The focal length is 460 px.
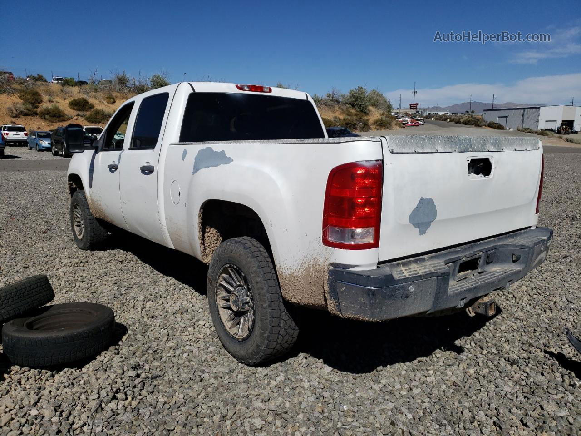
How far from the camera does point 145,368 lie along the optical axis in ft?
10.6

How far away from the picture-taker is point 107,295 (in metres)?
4.58

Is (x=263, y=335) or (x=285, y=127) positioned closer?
(x=263, y=335)

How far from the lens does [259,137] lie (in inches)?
173

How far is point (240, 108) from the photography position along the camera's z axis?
14.6ft

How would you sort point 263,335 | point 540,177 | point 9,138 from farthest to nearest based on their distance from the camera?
point 9,138, point 540,177, point 263,335

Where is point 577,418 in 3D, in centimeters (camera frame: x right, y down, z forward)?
(167, 117, 267)

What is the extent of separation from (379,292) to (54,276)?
163 inches

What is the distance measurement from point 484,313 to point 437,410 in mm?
735

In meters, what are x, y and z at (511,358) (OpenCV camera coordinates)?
(1.63, 1.03, 3.38)

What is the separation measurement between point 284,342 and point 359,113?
1849 inches

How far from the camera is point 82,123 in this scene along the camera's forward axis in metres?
43.5

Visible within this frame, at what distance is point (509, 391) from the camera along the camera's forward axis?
9.70 ft

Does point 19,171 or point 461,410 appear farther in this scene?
point 19,171

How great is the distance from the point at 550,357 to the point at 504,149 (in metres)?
1.58

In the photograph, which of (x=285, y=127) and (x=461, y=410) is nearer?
(x=461, y=410)

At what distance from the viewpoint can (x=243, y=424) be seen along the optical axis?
2.65 metres

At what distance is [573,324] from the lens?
12.9 ft

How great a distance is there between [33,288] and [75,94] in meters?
52.3

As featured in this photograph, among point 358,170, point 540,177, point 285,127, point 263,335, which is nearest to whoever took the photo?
point 358,170

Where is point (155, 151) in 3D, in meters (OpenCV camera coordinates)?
(-1.19, -0.58, 4.04)

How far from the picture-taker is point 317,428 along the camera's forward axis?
2617 millimetres

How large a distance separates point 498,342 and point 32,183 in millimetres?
14237
